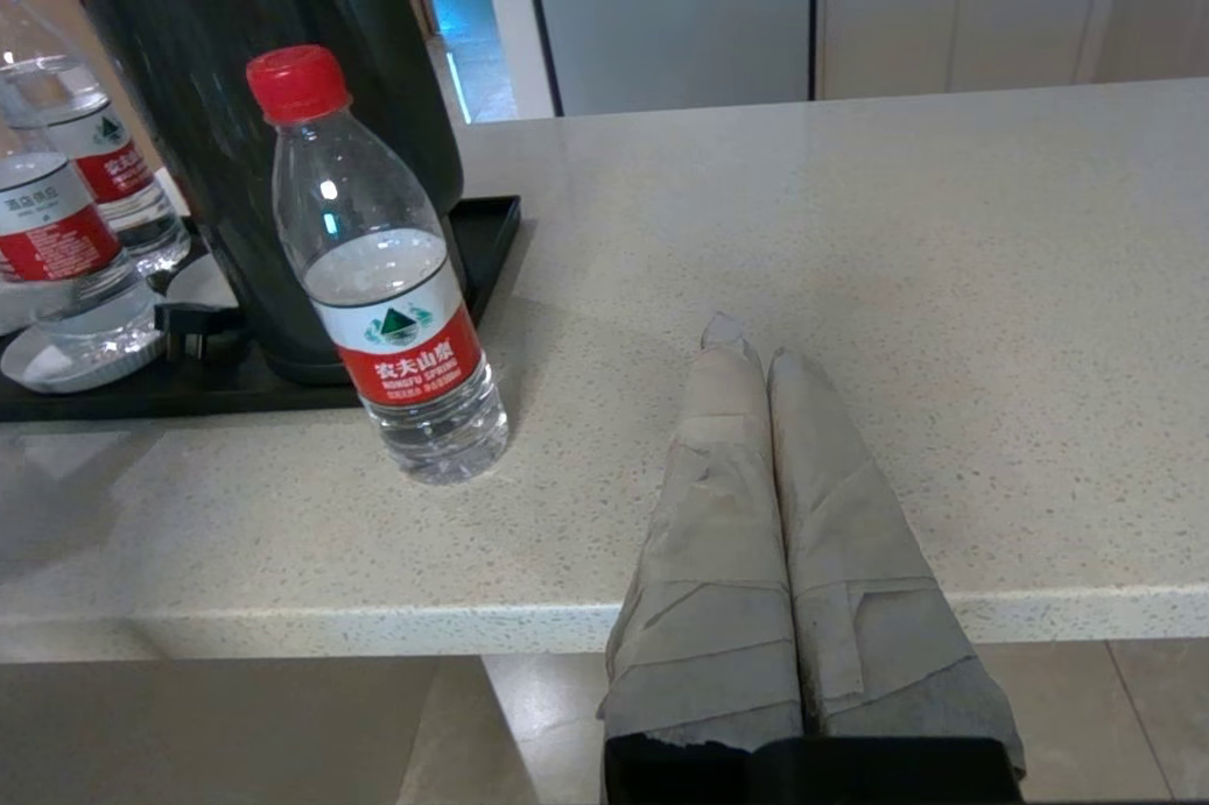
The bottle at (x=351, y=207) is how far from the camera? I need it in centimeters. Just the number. 29.1
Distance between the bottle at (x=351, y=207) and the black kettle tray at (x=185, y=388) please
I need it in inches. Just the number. 10.3
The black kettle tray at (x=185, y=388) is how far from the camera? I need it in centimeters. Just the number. 46.5
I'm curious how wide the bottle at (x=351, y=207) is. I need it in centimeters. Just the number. 6.1
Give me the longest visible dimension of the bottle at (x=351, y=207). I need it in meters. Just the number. 0.202
